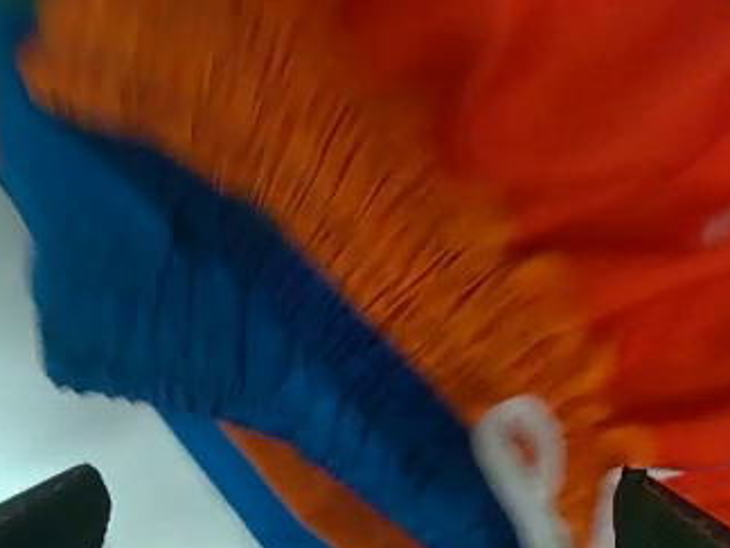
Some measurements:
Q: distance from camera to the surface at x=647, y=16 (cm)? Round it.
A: About 18 cm from the camera.
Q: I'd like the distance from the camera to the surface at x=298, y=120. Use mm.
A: Close to 167 mm.
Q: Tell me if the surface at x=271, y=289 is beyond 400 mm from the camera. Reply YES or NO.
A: NO
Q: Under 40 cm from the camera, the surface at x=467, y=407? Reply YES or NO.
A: YES
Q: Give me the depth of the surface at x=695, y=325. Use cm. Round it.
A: Around 22 cm.
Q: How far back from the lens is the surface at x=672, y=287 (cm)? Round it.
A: Approximately 21 cm.
